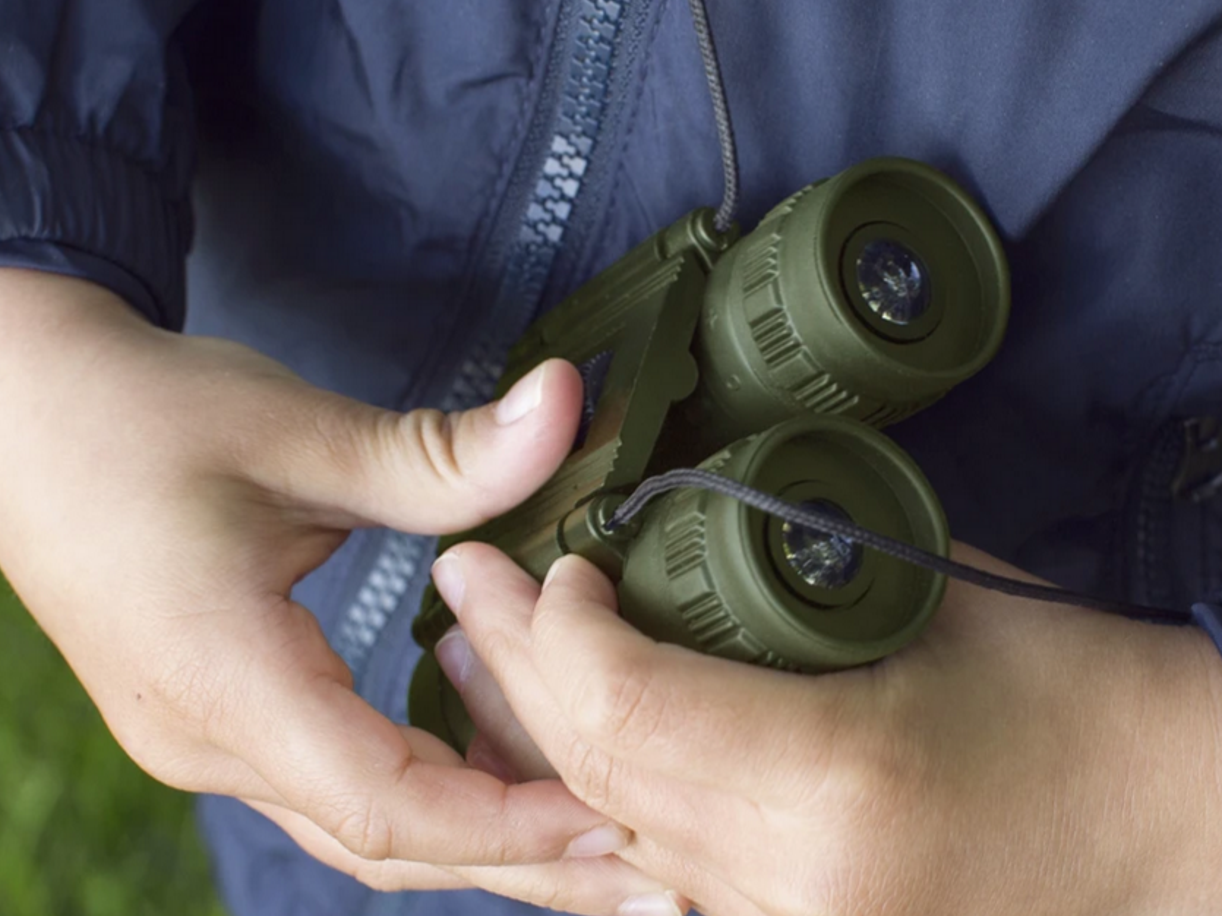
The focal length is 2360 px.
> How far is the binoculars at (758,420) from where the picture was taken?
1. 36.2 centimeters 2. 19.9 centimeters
1
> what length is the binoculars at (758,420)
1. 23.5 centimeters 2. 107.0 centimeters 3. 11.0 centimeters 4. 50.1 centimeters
3
